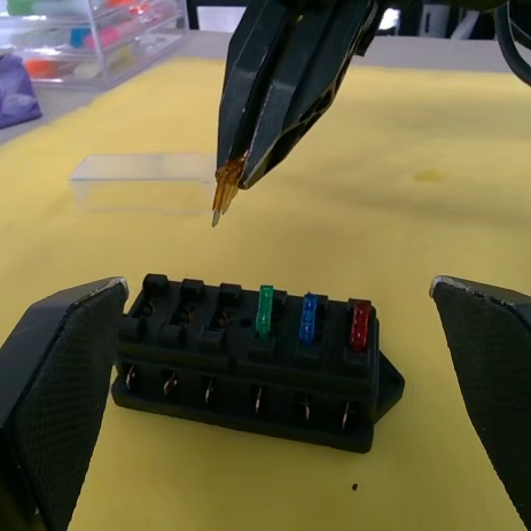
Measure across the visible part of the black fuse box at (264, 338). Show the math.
Physical size ≈ 5.0 cm
Opposite edges: (248, 430), (274, 289)
Apparent size = sqrt((274 - 248)^2 + (430 - 289)^2) = 143 px
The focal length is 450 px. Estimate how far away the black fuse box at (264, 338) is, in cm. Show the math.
Depth = focal length * physical size / apparent size = 450 * 5.0 / 143 = 15.7 cm
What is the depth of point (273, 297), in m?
0.164
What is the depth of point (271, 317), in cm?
15.6
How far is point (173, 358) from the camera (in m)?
0.156
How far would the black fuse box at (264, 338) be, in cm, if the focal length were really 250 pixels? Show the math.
Depth = focal length * physical size / apparent size = 250 * 5.0 / 143 = 8.7 cm
